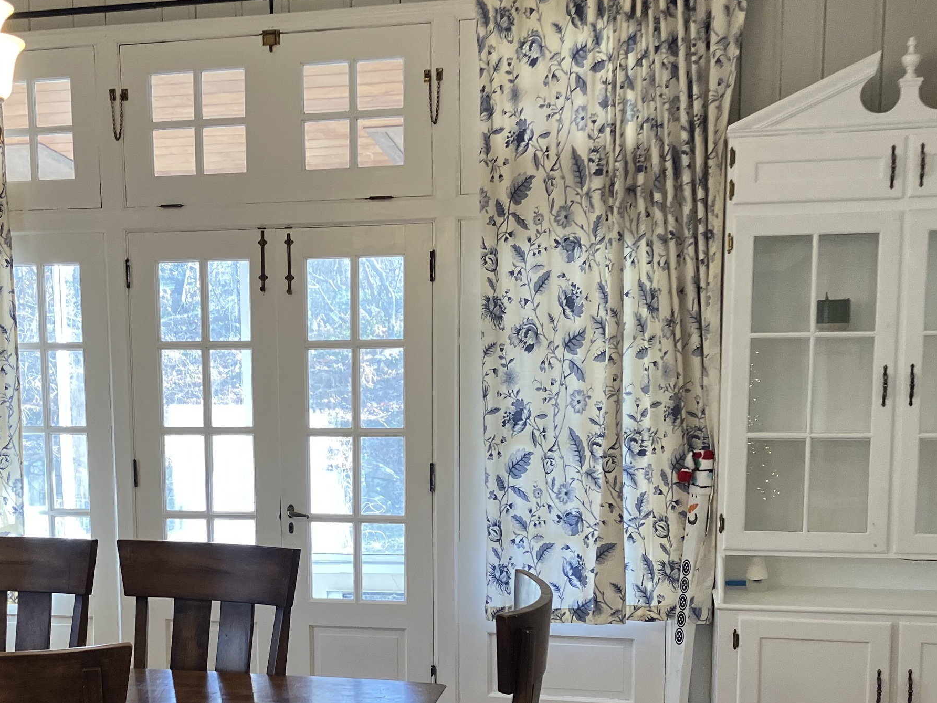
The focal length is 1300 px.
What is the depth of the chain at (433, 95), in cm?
480.7
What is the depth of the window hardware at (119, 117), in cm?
510.0
